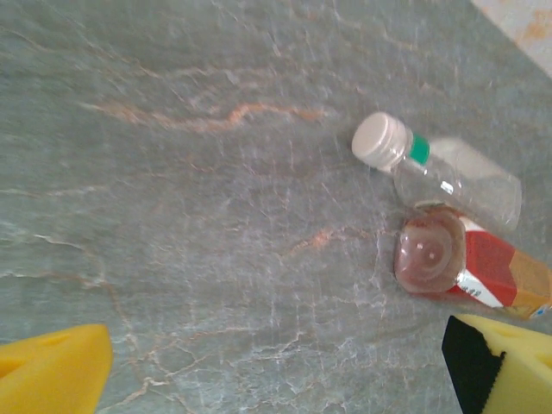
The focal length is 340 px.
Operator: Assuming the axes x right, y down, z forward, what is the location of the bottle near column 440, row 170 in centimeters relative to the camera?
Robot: [13.4, -3.0, 26.8]
